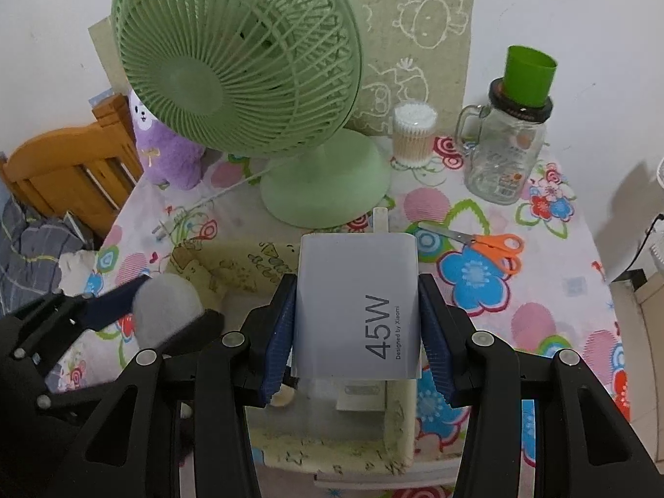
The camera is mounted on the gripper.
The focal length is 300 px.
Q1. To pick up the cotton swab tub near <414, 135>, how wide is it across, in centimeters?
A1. Around 5.4 centimeters, I'd say.

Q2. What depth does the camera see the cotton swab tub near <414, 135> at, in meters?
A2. The depth is 0.357 meters.

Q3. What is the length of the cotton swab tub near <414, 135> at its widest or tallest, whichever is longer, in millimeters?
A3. Maybe 88 millimeters.

